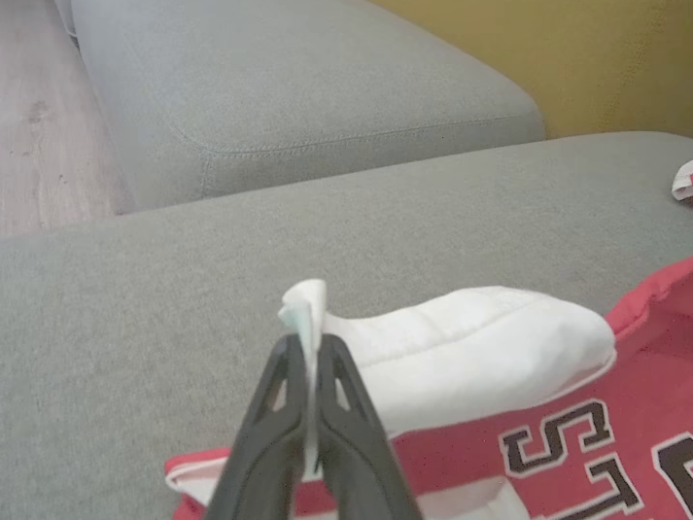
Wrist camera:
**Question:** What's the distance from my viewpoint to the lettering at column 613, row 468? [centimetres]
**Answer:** 21.7 centimetres

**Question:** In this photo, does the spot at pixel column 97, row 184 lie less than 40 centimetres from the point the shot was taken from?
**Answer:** no

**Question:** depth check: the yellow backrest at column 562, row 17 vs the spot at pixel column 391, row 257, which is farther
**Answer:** the yellow backrest at column 562, row 17

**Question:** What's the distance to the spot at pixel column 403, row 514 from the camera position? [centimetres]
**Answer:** 6.2 centimetres

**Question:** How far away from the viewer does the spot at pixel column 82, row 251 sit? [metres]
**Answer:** 0.302 metres

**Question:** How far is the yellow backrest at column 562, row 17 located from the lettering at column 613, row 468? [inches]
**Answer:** 28.1 inches

